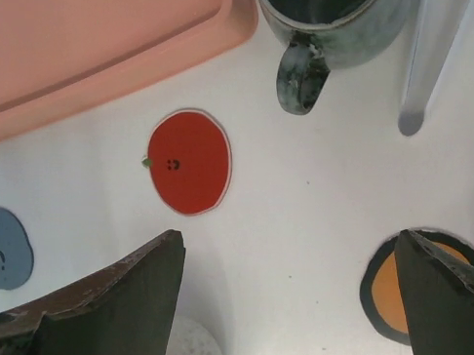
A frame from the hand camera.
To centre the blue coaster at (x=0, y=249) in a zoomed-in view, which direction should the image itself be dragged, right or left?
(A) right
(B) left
(A) right
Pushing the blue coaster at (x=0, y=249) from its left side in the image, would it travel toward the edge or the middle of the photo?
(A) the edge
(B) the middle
(B) the middle
